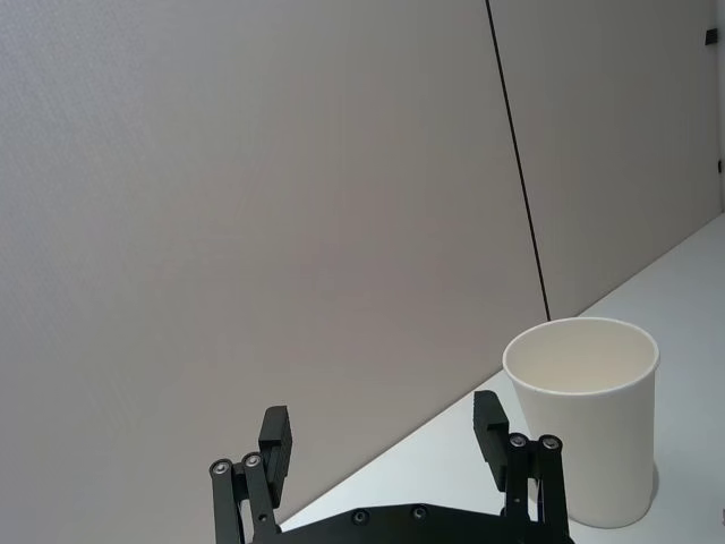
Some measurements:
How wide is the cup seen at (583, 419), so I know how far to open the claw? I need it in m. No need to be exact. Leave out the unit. 0.07
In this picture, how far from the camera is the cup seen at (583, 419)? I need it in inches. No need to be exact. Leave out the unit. 10
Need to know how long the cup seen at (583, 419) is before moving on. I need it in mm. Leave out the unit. 131
